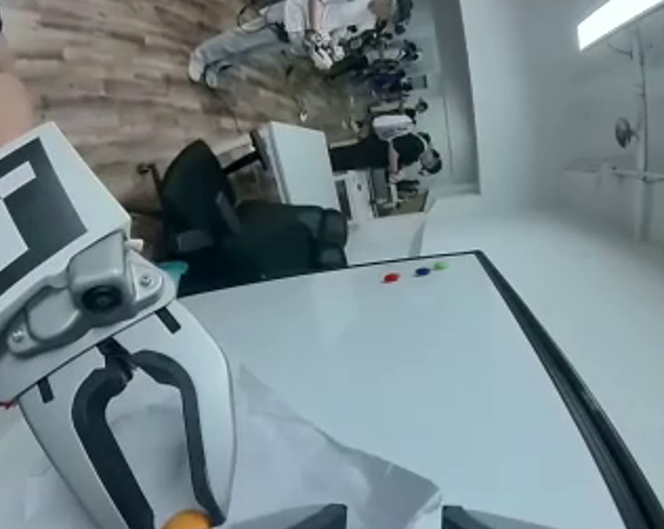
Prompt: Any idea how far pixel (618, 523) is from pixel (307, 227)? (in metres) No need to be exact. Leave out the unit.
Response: 1.79

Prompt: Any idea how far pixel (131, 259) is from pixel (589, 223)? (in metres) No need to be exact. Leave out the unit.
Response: 3.25

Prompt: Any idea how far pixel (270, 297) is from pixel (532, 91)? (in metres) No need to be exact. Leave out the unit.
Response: 4.06

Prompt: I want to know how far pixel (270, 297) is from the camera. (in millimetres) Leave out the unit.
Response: 671

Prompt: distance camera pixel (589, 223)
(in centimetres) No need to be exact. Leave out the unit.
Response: 235

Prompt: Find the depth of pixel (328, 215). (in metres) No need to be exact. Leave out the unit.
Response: 2.06

